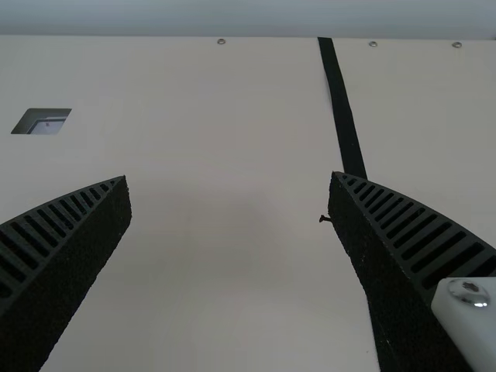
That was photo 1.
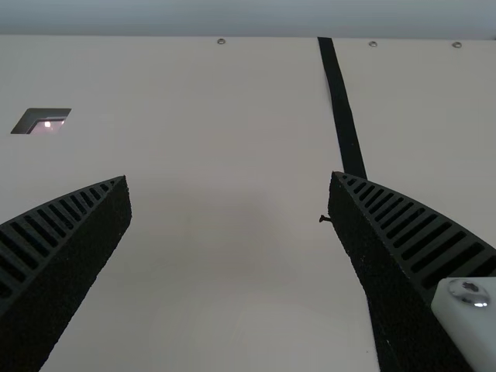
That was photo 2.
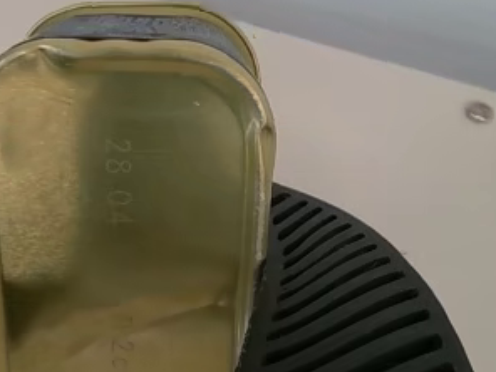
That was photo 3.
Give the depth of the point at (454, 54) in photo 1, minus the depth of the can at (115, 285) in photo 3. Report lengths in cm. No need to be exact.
39

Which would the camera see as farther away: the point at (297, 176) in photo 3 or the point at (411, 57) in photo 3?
point at (411, 57) in photo 3

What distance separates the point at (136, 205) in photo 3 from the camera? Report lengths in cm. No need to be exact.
10

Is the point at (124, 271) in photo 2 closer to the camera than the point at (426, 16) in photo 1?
Yep

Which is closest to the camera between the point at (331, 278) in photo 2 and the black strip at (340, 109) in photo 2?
point at (331, 278) in photo 2

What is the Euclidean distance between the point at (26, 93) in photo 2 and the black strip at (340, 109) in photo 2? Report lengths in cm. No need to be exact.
45

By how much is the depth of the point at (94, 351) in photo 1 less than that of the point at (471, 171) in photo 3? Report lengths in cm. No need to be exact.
12

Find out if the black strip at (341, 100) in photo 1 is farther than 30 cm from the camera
Yep

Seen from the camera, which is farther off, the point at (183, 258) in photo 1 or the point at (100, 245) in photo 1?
point at (183, 258) in photo 1

